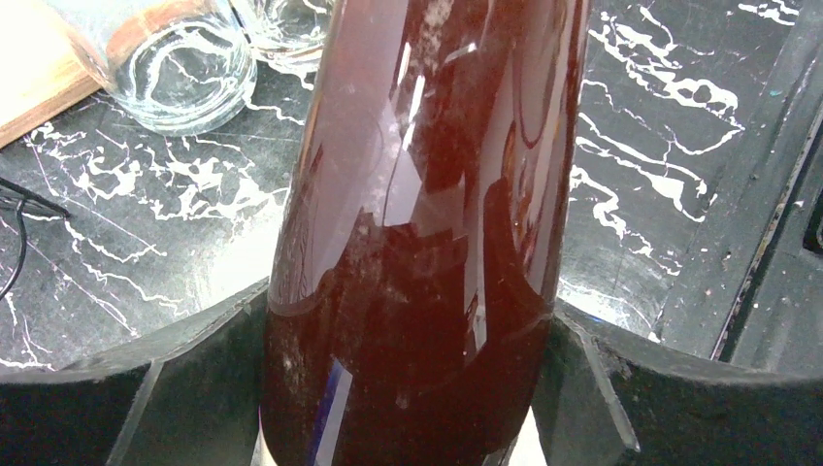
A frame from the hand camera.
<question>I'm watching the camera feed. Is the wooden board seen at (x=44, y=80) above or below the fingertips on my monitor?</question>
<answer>Above.</answer>
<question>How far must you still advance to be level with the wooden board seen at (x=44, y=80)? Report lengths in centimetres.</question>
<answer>18.6 centimetres.</answer>
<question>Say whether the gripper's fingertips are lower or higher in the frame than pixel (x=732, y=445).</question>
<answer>Higher.</answer>
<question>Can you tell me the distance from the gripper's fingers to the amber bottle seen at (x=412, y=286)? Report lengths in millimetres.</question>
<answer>68 millimetres.</answer>
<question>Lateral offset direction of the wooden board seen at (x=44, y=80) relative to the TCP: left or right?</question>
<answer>Left.</answer>
